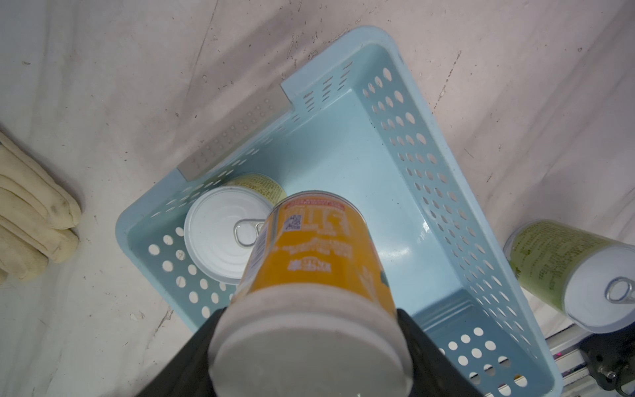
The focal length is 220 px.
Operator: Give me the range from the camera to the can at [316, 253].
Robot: 0.078 m.
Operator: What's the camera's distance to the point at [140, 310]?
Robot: 0.256 m.
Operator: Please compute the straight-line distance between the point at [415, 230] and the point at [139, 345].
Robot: 0.344 m.
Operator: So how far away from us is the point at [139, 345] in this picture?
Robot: 0.267 m.
